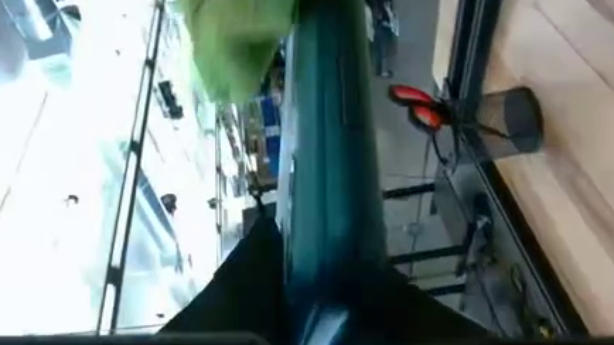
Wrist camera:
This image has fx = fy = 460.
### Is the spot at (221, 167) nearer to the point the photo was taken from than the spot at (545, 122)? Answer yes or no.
no

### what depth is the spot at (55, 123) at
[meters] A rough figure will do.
Looking through the camera, the spot at (55, 123) is about 3.8 m away.

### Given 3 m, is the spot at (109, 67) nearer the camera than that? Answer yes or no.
no

